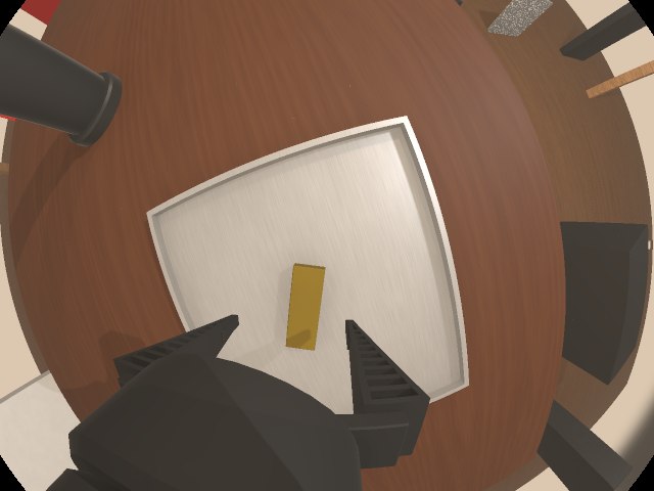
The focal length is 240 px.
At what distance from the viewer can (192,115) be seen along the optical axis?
0.161 m

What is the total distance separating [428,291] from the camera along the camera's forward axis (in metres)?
0.170

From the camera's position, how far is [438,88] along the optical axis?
0.158 meters

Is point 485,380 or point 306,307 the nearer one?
point 306,307

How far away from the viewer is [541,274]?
172 mm

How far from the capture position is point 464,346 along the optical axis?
0.541 feet

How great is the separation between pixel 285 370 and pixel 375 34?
299 millimetres

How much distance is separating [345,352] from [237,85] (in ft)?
0.760

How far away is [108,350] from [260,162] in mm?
277

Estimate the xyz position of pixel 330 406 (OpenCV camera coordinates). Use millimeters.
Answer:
(3, 141, 179)

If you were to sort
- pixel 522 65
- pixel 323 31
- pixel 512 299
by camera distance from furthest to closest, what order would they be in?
pixel 522 65 → pixel 512 299 → pixel 323 31

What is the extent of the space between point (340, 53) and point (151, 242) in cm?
22.6

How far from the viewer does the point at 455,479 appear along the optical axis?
0.653ft

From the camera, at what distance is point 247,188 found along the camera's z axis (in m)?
0.163

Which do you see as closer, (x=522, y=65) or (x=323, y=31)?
(x=323, y=31)

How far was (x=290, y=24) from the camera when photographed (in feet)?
0.501

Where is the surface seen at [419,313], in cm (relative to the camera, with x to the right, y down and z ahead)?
(7.1, 5.2, 17.1)
